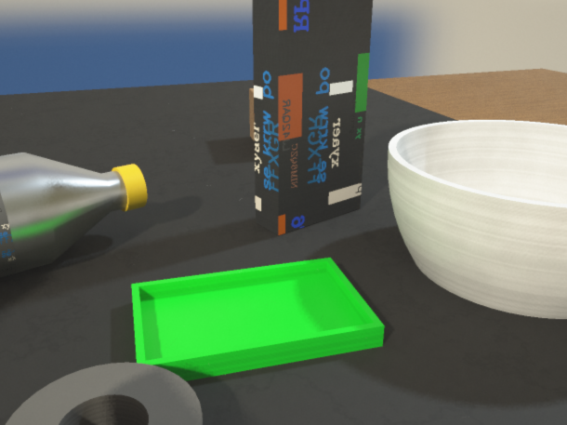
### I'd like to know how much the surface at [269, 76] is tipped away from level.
90 degrees.

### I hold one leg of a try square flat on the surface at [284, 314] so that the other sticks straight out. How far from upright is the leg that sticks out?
0 degrees.

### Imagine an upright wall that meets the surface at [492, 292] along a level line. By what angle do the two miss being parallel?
25 degrees.

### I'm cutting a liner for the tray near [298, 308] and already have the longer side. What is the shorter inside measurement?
0.06 m.

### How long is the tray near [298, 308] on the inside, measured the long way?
0.11 m.

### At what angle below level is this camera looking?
23 degrees.

